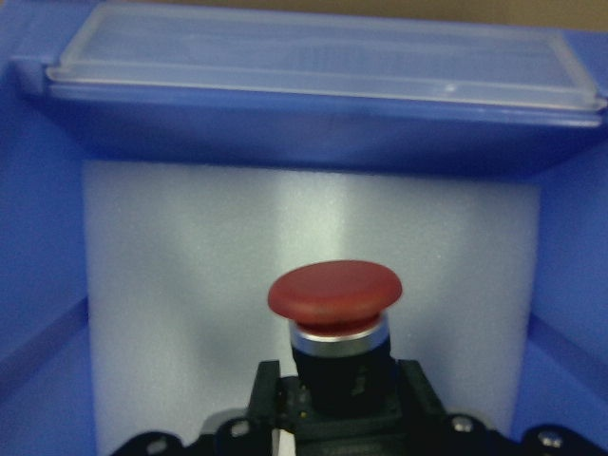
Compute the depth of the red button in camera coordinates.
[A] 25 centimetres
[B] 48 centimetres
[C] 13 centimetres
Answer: C
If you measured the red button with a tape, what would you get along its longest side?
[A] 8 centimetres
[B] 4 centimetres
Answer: B
